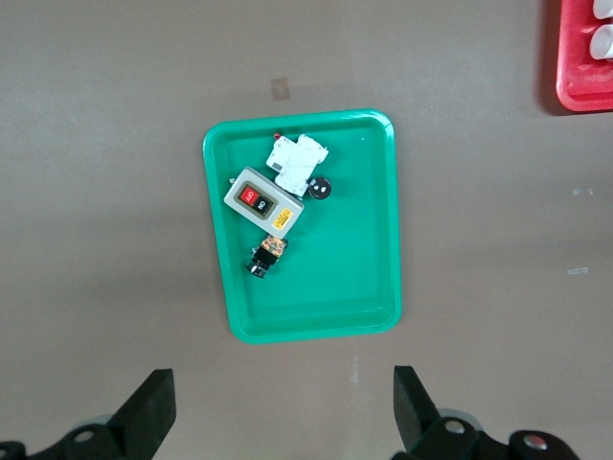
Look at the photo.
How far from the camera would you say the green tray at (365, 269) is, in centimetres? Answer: 57.8 centimetres
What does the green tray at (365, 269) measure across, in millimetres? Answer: 265 millimetres
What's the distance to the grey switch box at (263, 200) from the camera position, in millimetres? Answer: 499 millimetres
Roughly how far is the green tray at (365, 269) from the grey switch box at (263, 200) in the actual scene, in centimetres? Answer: 19.5 centimetres
